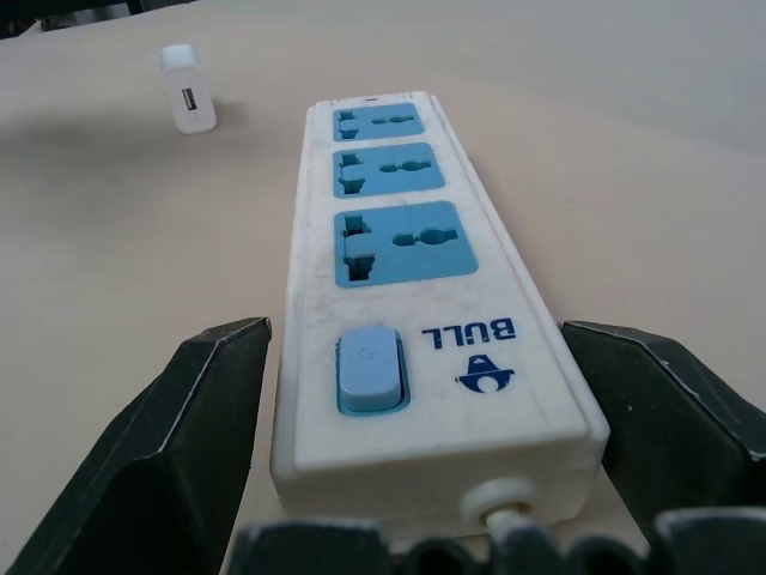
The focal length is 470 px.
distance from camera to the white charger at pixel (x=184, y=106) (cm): 23.9
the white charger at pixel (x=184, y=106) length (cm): 4.5
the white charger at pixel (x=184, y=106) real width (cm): 1.9
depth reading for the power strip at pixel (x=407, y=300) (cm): 9.6
